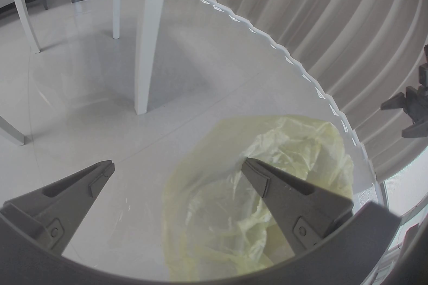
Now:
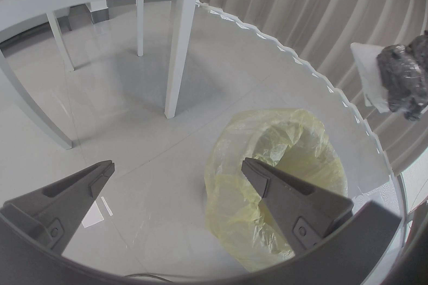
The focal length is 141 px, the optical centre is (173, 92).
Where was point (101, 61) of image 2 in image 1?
[71, 42]
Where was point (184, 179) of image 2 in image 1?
[153, 192]
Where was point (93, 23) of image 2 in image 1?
[71, 2]
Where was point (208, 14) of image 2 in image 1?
[199, 3]
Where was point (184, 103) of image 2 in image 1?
[161, 97]
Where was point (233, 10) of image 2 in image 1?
[226, 1]
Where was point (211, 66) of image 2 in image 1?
[196, 56]
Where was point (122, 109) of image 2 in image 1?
[84, 100]
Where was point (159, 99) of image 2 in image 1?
[131, 90]
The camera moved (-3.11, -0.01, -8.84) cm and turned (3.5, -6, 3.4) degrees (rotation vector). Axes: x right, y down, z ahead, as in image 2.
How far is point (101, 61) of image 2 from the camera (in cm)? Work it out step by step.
In image 1: (71, 42)
Lens distortion: too large to triangulate
Depth by eye ≈ 62.5 cm
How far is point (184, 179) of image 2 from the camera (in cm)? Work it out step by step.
In image 1: (153, 192)
Lens distortion: too large to triangulate
Depth by eye ≈ 33.9 cm
